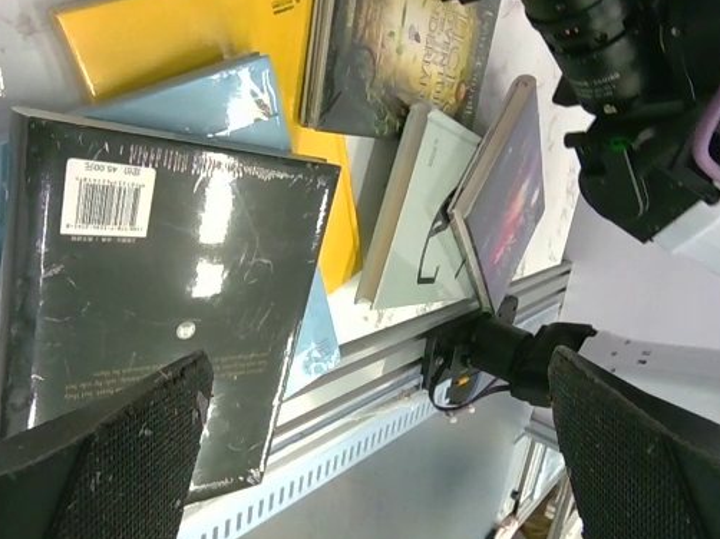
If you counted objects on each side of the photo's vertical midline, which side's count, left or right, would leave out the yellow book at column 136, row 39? right
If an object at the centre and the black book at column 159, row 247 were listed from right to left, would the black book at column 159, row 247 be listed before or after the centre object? after
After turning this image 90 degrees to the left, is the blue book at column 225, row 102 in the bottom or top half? bottom
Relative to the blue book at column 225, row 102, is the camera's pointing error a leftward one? no
